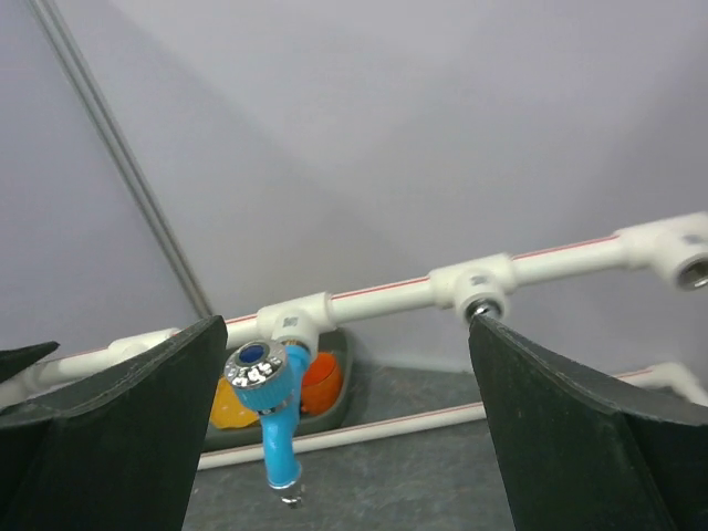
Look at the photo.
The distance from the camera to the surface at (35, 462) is six centimetres.
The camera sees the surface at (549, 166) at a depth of fifty-seven centimetres.
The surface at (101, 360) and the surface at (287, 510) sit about forty centimetres from each other.
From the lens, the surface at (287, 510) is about sixty-four centimetres away.
